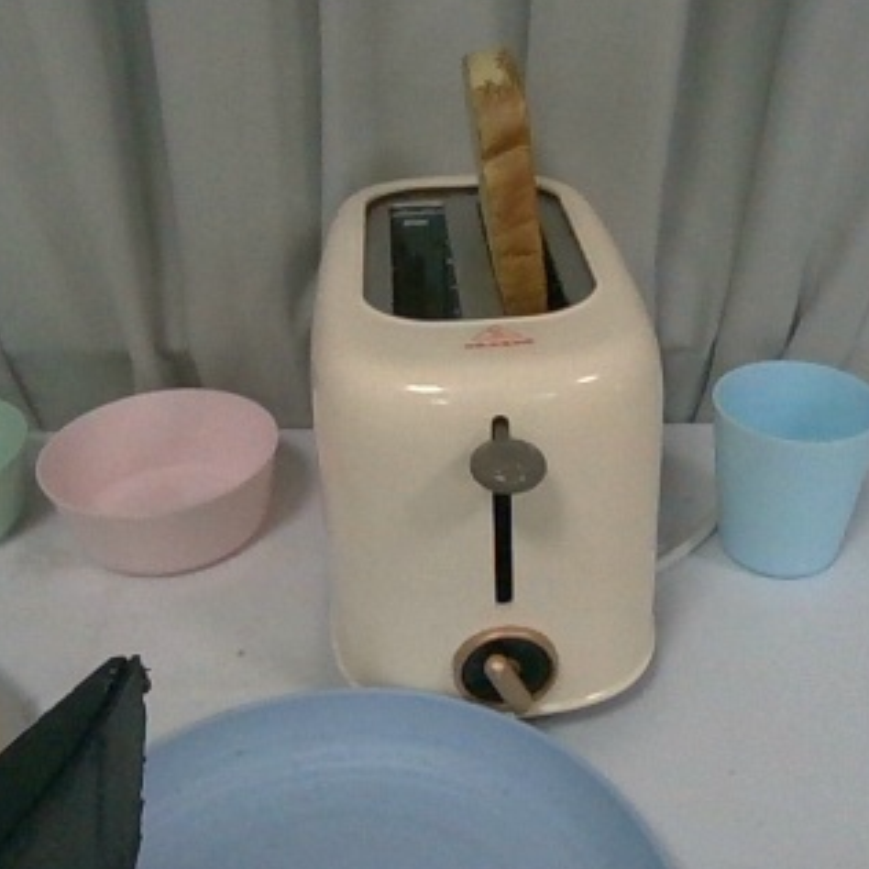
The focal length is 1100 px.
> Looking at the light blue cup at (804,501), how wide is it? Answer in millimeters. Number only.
66
